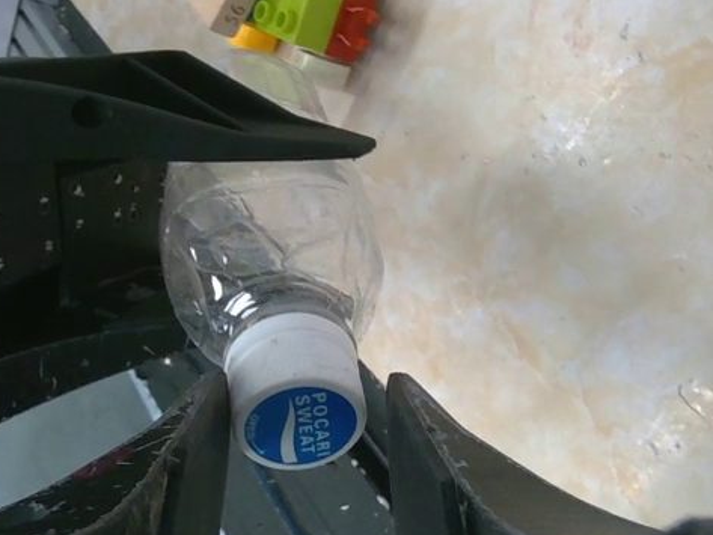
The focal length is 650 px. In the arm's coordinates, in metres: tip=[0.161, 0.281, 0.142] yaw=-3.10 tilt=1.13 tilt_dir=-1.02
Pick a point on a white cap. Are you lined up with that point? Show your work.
White cap: pixel (297, 403)
Spot straight below the gripper: (571, 357)
Offset right in the picture ~ 0.007 m, after correcting for the viewing angle (in raw pixels, the point is left of the landing spot)
Offset up in the picture ~ -0.003 m
Picture right, in the arm's axes = (cos(yaw), sin(yaw)) = (cos(-3.10), sin(-3.10)) = (-0.999, -0.042)
Picture up, in the arm's axes = (-sin(yaw), cos(yaw)) = (0.042, -0.999)
Move = offset right * picture right + offset up * picture up = 0.007 * (-0.999, -0.042) + (-0.003) * (0.042, -0.999) = (-0.007, 0.003) m
New position = tip + move = (0.161, 0.281) + (-0.007, 0.003) = (0.154, 0.284) m
Distance to move = sqrt((-0.007)**2 + 0.003**2) = 0.008 m
Lined up (within 0.02 m)? 0.008 < 0.02, so yes
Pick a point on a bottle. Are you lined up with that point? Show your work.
Bottle: pixel (272, 252)
Spot straight below the gripper: (571, 357)
Offset right in the picture ~ -0.018 m
Offset up in the picture ~ 0.031 m
Picture right, in the arm's axes = (cos(yaw), sin(yaw)) = (cos(-3.10), sin(-3.10)) = (-0.999, -0.042)
Picture up, in the arm's axes = (-sin(yaw), cos(yaw)) = (0.042, -0.999)
Move = offset right * picture right + offset up * picture up = -0.018 * (-0.999, -0.042) + 0.031 * (0.042, -0.999) = (0.019, -0.030) m
New position = tip + move = (0.161, 0.281) + (0.019, -0.030) = (0.180, 0.251) m
Distance to move = sqrt(0.019**2 + (-0.030)**2) = 0.036 m
Lined up (within 0.02 m)? 0.036 >= 0.02, so no
